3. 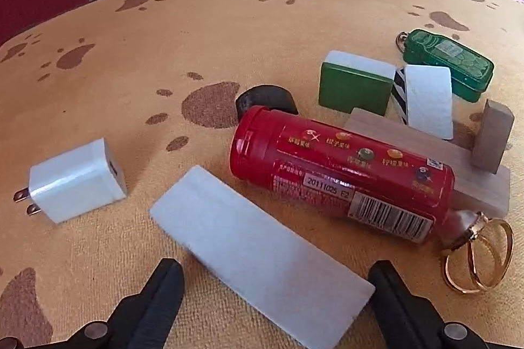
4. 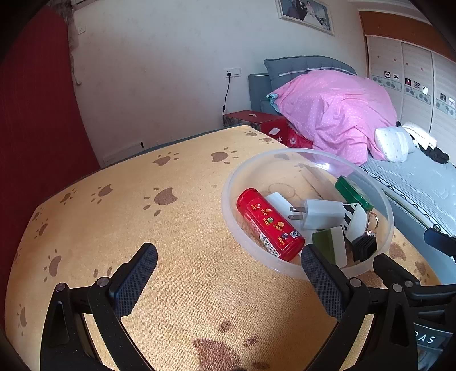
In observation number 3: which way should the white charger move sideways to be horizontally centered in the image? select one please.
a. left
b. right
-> b
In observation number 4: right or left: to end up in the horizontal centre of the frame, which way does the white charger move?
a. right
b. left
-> b
